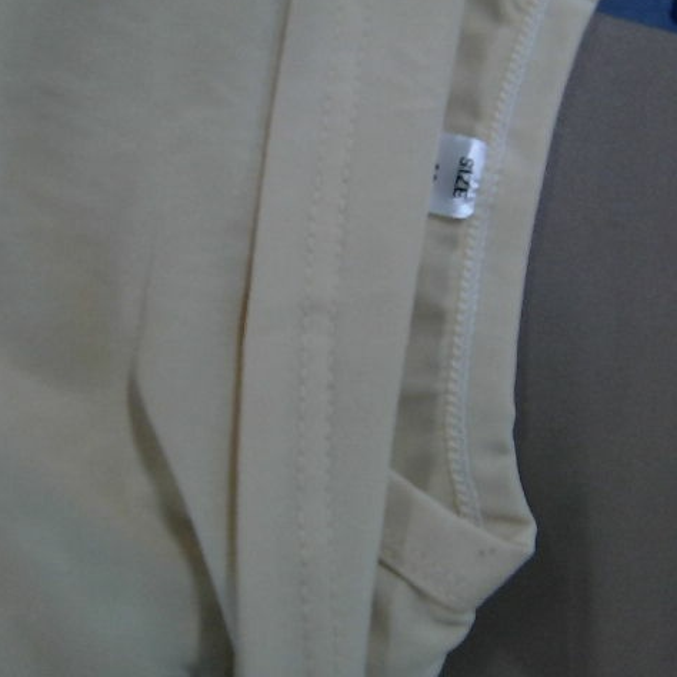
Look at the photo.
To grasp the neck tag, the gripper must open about 1.1 cm.
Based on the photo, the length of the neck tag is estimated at 2.0 cm.
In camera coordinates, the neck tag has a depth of 15.5 cm.
